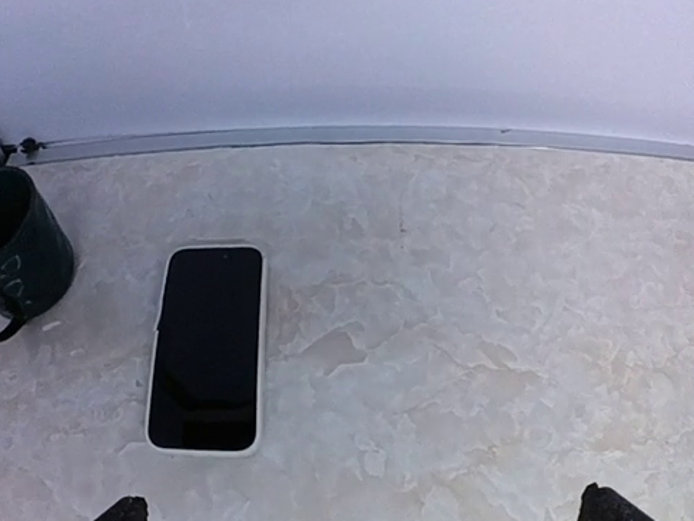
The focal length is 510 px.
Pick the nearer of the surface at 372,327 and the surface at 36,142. the surface at 372,327
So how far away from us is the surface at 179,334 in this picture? approx. 0.326 metres
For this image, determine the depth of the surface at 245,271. approx. 0.351 metres
